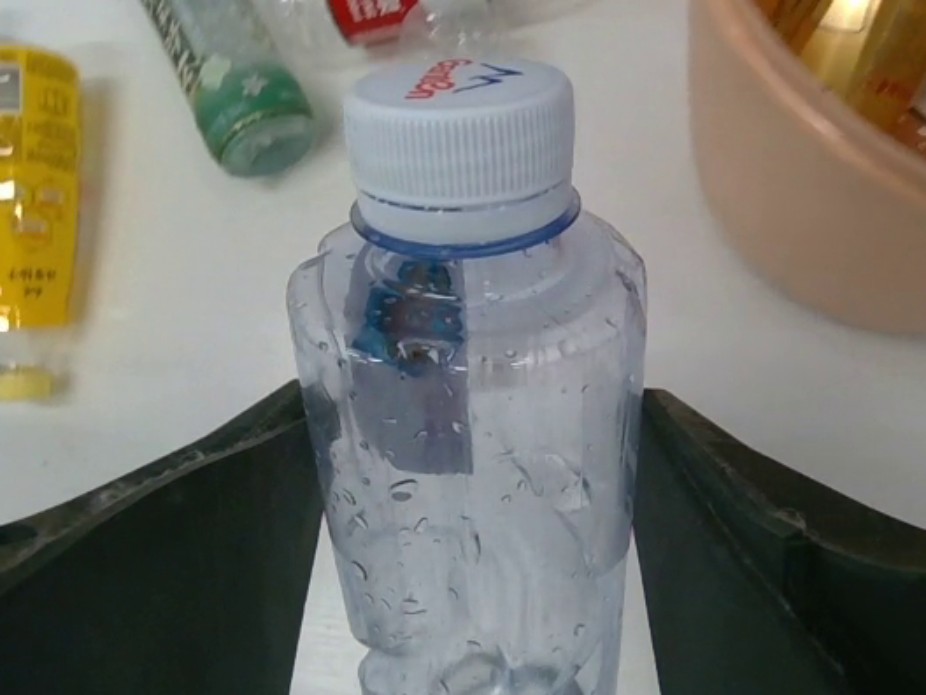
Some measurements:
Prompt: The white cap near (460, 127) width, in centimeters? Just the number.
Response: 3.0

